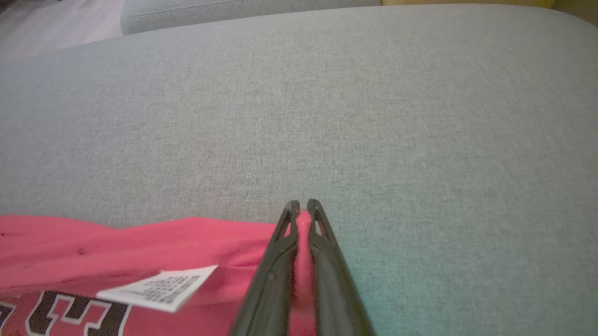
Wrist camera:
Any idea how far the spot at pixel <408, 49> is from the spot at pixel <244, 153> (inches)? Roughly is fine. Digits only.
8
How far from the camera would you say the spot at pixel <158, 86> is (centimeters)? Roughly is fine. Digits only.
25
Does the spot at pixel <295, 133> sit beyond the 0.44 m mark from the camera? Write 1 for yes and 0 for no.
0
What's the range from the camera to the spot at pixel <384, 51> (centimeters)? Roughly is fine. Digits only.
24
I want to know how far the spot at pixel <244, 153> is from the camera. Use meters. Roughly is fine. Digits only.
0.19
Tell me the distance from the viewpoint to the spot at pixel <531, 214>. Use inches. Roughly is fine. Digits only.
6
